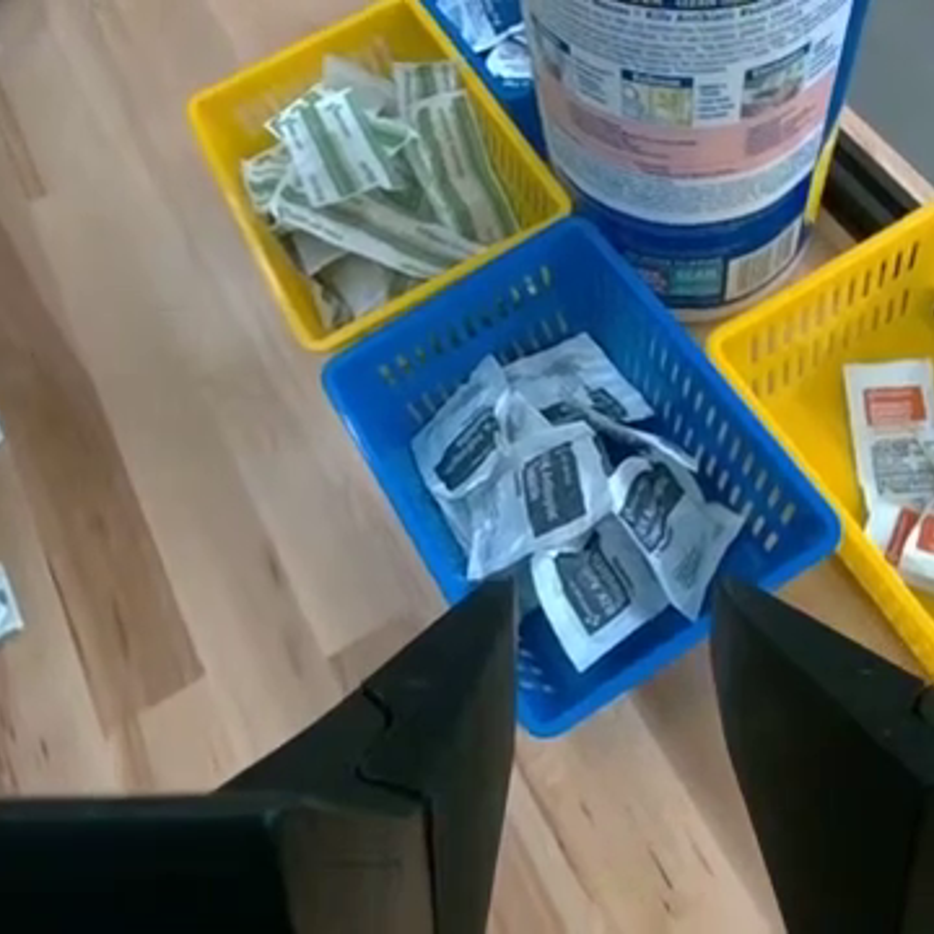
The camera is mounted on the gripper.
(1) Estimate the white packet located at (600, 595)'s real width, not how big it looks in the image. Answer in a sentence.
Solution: Side to side, the width of the white packet located at (600, 595) is about 41 millimeters.
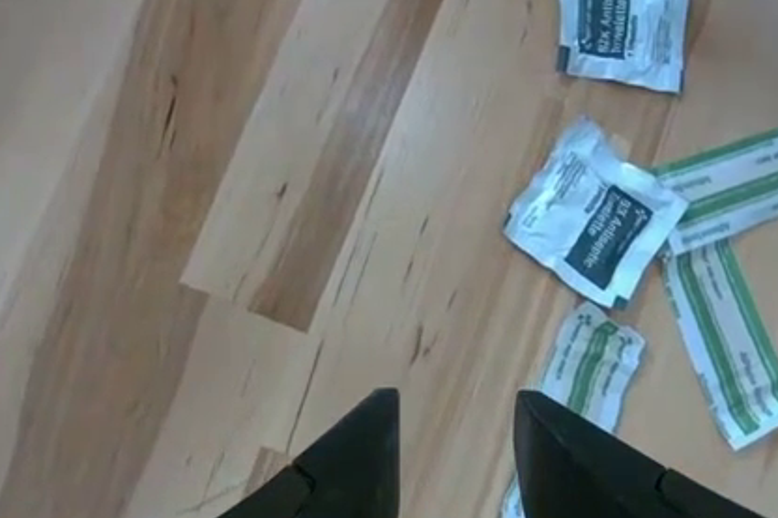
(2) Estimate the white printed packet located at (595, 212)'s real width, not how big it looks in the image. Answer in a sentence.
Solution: Side to side, the width of the white printed packet located at (595, 212) is about 54 millimeters.
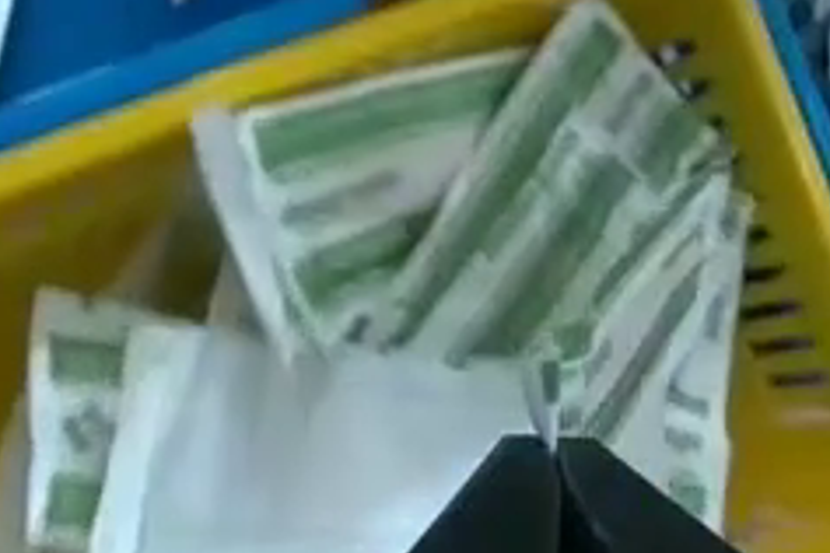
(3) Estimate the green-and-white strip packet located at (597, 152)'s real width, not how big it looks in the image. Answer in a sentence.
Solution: Side to side, the width of the green-and-white strip packet located at (597, 152) is about 33 millimeters.
